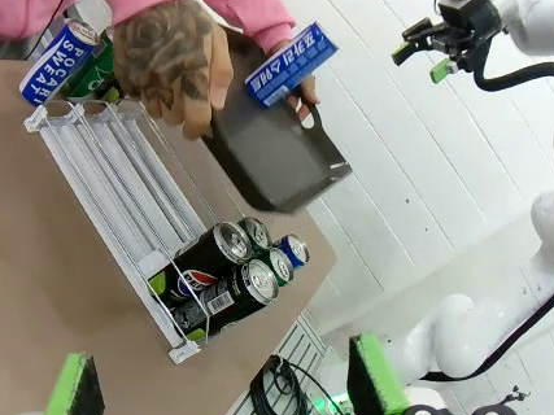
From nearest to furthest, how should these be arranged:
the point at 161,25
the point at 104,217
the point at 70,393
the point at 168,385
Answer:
the point at 70,393 < the point at 161,25 < the point at 168,385 < the point at 104,217

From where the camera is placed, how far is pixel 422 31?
0.679 meters

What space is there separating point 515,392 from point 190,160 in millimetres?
1782

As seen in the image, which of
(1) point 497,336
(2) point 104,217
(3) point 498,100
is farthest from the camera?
(3) point 498,100

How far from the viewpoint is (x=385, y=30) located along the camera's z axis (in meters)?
1.960

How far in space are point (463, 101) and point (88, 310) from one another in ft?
6.014

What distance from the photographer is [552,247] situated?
2.653 feet

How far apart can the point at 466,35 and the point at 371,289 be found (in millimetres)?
1685

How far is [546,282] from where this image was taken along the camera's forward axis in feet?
2.705

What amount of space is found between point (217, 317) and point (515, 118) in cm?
177.7

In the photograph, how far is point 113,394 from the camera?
1.495 ft

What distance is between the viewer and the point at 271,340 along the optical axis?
2.491ft

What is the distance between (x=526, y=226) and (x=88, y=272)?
6.259 feet

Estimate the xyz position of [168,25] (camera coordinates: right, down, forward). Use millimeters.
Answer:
(-96, -165, 395)

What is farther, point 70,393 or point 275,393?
point 275,393

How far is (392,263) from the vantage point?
212.5 cm

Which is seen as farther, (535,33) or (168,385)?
(535,33)

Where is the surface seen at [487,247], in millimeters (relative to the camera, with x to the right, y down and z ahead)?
(943, 174, 1962)

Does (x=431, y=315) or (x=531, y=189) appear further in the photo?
(x=531, y=189)

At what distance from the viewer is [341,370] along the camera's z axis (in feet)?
3.468

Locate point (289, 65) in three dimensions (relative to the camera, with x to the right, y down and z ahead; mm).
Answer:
(20, -199, 642)

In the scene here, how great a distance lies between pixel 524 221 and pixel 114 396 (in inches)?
75.66

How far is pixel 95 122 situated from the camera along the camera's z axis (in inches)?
26.69
